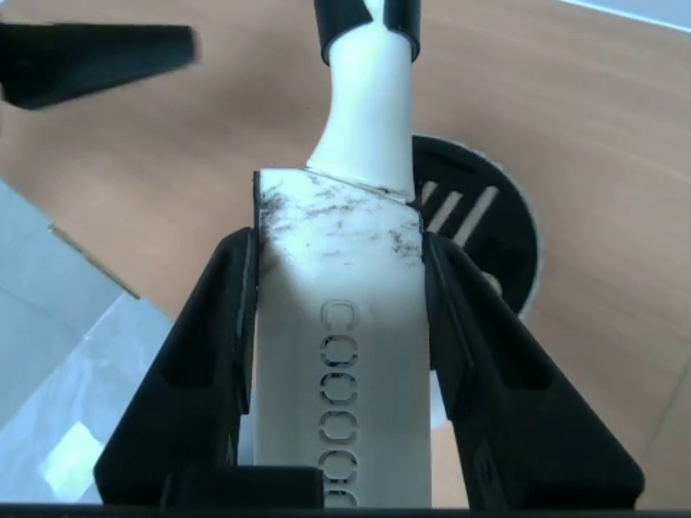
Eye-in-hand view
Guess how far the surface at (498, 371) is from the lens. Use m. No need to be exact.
0.09 meters
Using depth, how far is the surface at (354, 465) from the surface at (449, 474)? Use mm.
283 millimeters
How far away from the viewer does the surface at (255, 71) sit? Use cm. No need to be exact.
64 centimeters
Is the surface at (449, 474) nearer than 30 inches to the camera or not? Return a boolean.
True
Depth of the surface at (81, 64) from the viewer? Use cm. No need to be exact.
17 centimeters
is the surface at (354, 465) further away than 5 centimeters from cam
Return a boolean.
True
